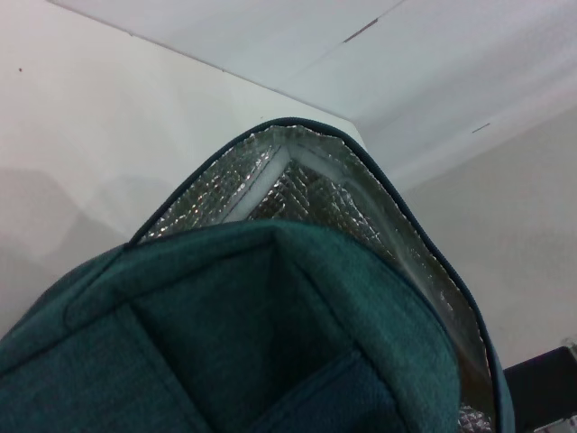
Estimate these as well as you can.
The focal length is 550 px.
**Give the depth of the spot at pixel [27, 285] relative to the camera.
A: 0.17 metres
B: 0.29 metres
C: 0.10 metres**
B: 0.29 metres

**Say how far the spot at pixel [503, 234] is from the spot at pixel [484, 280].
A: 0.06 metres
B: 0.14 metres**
B: 0.14 metres

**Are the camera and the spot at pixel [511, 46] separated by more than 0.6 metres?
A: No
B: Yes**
B: Yes

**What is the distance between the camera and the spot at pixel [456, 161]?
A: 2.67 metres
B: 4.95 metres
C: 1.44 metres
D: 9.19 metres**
C: 1.44 metres

